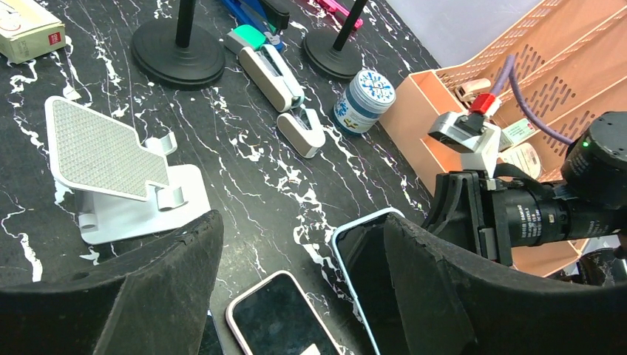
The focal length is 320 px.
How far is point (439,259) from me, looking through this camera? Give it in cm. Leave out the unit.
8.9
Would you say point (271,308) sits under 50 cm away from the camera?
yes
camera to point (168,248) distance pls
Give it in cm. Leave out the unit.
9.6
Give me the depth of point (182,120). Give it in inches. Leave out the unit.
14.5
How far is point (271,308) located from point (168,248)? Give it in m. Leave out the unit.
0.224
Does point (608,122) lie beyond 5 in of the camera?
yes
